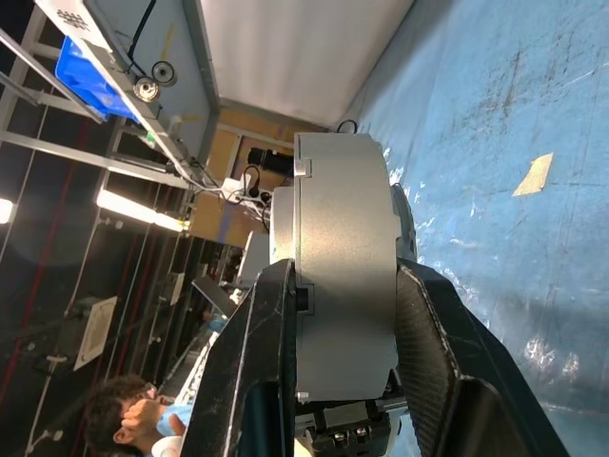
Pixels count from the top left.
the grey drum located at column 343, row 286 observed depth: 91 mm
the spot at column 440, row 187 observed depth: 363 mm
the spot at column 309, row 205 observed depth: 96 mm
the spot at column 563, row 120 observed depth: 221 mm
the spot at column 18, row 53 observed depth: 714 mm
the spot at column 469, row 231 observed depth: 289 mm
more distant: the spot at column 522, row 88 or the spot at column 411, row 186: the spot at column 411, row 186
